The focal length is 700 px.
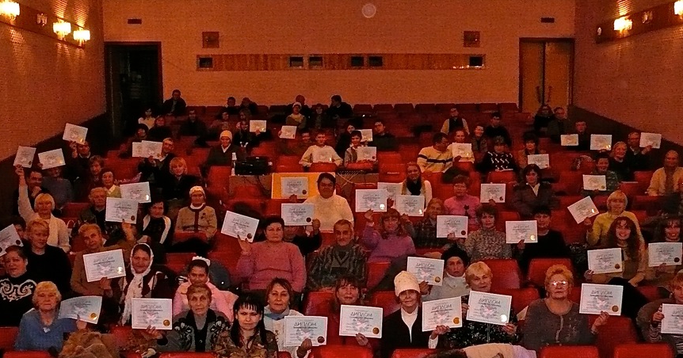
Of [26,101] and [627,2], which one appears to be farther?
[627,2]

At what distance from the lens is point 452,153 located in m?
9.91

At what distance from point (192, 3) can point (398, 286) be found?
449 inches

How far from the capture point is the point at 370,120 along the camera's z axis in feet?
45.2

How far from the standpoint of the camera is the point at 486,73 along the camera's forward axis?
15.6m

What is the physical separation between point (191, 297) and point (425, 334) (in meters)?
1.63

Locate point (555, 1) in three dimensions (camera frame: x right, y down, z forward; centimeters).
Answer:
(463, -385, 1526)

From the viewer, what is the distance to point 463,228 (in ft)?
22.5

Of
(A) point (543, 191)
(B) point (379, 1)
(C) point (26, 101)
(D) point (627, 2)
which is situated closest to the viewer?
(A) point (543, 191)

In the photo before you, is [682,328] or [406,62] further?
[406,62]

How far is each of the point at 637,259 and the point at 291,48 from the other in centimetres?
1026

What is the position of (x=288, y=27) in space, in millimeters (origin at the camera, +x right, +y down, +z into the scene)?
(-1163, -3293, 15111)

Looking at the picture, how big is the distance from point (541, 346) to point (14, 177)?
24.0 feet

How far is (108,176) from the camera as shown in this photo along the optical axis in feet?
25.8

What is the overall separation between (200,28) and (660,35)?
353 inches

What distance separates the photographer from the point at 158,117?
1197 cm

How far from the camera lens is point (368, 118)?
13959 millimetres

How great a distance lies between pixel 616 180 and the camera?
8958 millimetres

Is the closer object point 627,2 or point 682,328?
point 682,328

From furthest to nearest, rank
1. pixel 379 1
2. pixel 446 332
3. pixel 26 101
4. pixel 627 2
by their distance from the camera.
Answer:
pixel 379 1
pixel 627 2
pixel 26 101
pixel 446 332

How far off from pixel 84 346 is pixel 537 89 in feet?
44.2

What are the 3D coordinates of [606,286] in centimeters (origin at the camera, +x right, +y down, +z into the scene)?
(180, 73, 487)

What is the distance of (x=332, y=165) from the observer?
9360 millimetres
